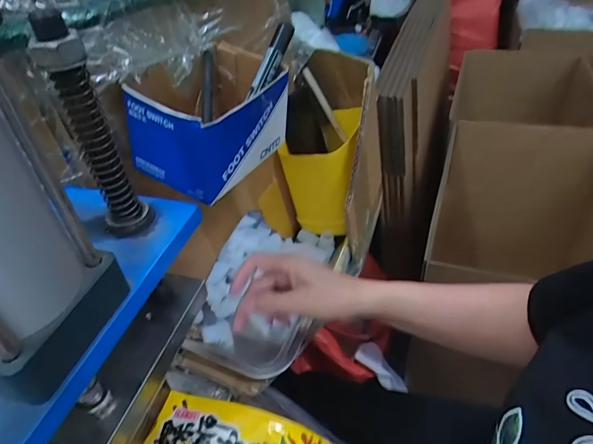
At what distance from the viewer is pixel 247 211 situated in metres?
0.489

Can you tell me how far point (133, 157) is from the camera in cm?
33.0

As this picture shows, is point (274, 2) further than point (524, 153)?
No

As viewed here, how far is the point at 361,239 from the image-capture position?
0.524 meters

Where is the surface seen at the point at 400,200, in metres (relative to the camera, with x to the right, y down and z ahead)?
(0.259, -0.054, 1.009)

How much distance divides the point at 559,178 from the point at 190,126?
3.935 feet

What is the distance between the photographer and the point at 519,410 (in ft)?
0.828

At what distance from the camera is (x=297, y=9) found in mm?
1034

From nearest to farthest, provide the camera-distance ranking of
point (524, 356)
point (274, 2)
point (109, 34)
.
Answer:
point (109, 34) < point (524, 356) < point (274, 2)

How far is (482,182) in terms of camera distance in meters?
1.231

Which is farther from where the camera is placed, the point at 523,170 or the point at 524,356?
the point at 523,170

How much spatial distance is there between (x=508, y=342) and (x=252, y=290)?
25.3 centimetres

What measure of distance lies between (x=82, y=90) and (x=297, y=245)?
0.366 meters

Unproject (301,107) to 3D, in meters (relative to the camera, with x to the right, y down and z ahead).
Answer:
(0.006, -0.165, 0.580)

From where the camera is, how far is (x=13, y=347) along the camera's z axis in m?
0.171

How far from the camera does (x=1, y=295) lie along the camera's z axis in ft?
0.549

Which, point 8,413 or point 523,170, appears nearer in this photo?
point 8,413

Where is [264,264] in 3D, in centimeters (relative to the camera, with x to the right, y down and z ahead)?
(-3.2, 4.3, 40.5)

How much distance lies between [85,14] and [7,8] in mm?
45

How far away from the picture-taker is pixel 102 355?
211mm

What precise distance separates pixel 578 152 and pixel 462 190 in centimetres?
31.5

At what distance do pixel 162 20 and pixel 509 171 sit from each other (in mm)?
1096

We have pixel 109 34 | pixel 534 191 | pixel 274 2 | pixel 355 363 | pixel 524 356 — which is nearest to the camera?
pixel 109 34
